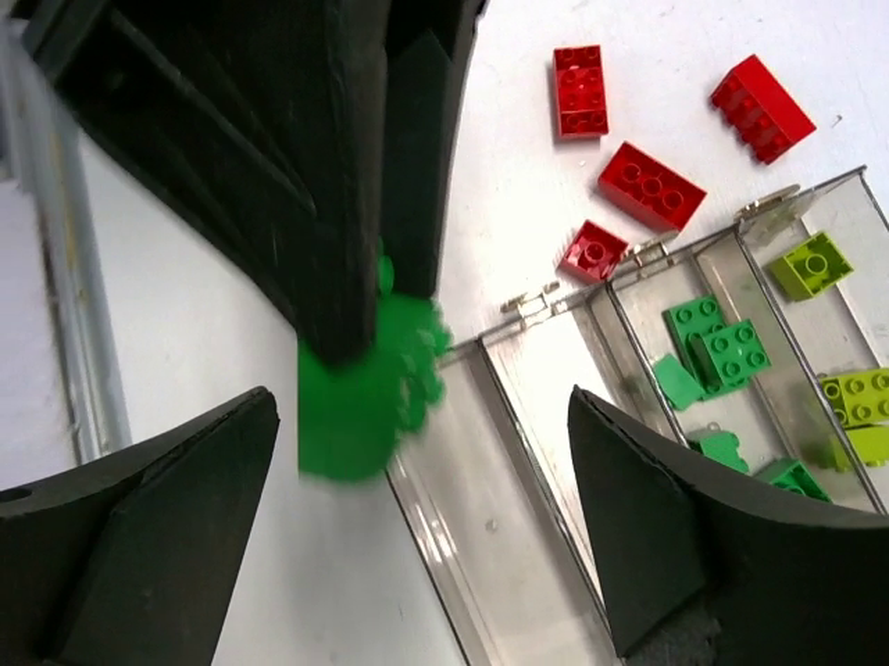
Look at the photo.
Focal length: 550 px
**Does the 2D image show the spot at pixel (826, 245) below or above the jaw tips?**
The spot at pixel (826, 245) appears above the jaw tips in the 2D image.

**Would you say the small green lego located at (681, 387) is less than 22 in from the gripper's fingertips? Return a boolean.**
true

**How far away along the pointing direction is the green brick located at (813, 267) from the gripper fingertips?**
Still 17.8 cm.

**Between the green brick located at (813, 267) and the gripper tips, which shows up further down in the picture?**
The gripper tips are further down in the picture.

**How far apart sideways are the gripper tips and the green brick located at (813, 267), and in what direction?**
Roughly 24.4 cm right for the green brick located at (813, 267).

